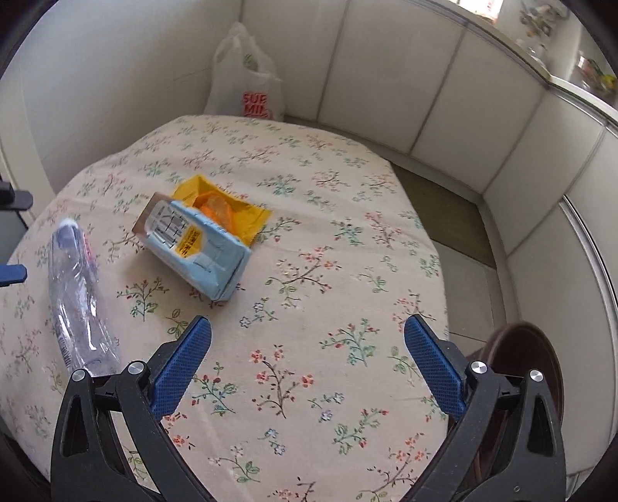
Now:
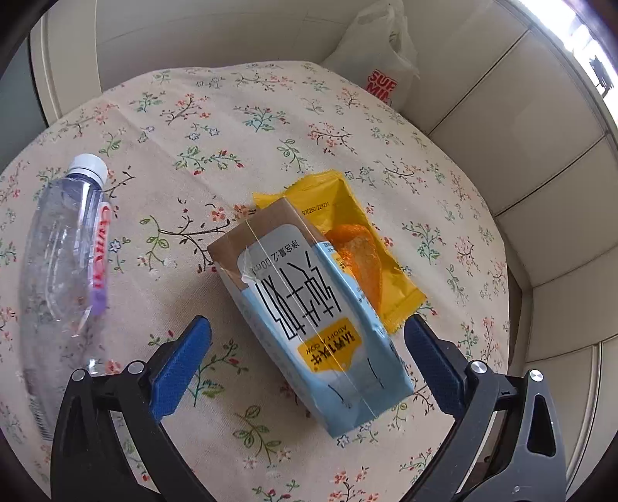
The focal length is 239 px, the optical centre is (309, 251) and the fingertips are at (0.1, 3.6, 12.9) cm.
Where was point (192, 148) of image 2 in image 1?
[120, 201]
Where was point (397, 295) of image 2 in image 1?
[252, 218]
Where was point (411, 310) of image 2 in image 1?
[264, 223]
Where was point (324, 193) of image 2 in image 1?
[190, 187]
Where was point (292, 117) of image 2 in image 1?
[172, 159]
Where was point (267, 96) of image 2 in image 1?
[155, 154]
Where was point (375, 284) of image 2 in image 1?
[227, 216]
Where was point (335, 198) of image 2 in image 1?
[198, 186]
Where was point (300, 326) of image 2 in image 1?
[173, 240]
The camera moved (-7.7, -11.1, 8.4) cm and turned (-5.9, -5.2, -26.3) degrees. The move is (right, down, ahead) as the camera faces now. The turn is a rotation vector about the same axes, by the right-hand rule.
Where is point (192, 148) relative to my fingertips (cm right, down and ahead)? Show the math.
Match in image 1: (120, 201)
Lens distortion: too large to triangulate
Depth by eye ≈ 16.3 cm
Right of the camera ≈ -9.4 cm
Down from the camera ≈ -8.3 cm
Offset = (right, down, depth) − fingertips = (-9.4, -8.3, 16.3) − (0.1, 3.6, 12.9) = (-9.5, -11.9, 3.4) cm
Between the fingers? no
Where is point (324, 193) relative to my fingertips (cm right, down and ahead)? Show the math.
Match in image 1: (190, 187)
Lens distortion: too large to triangulate
Depth by eye ≈ 16.9 cm
Right of the camera = (x − centre x) × depth / focal length = (324 − 309) × 16.9 / 239 = 1.1 cm
Down from the camera = (y − centre y) × depth / focal length = (193 − 251) × 16.9 / 239 = -4.1 cm
Offset = (right, down, depth) − fingertips = (1.1, -4.1, 16.9) − (0.1, 3.6, 12.9) = (1.0, -7.7, 4.0) cm
Between the fingers? no
